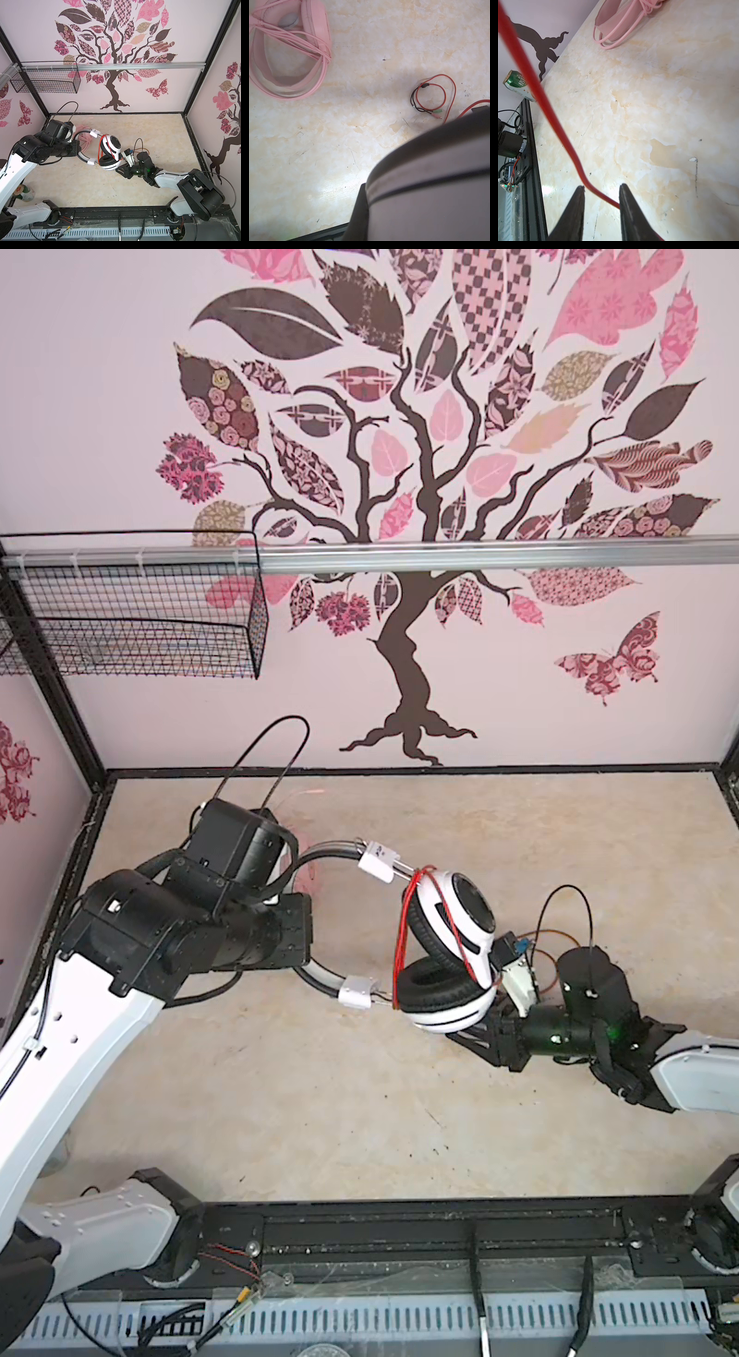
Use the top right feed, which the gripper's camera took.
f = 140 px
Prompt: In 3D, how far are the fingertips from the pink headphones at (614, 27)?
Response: 299 millimeters

